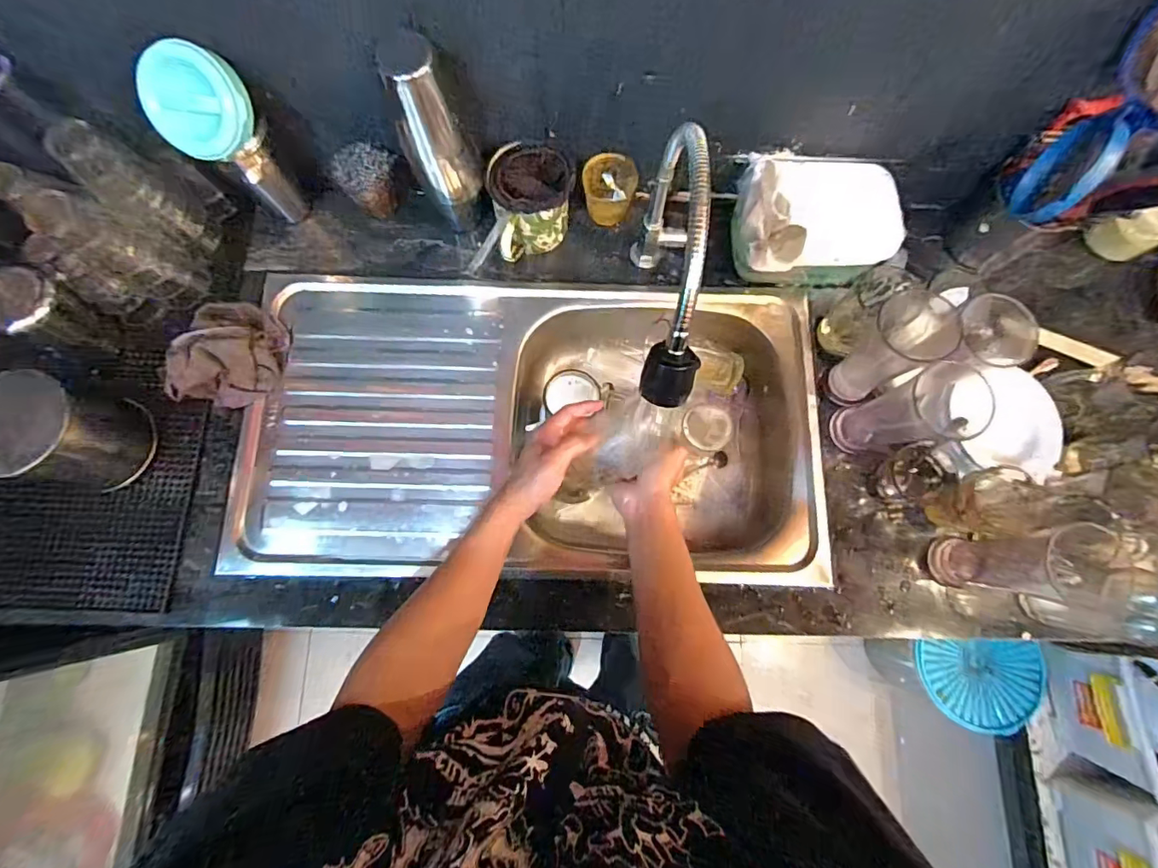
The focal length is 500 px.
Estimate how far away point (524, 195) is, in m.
0.62
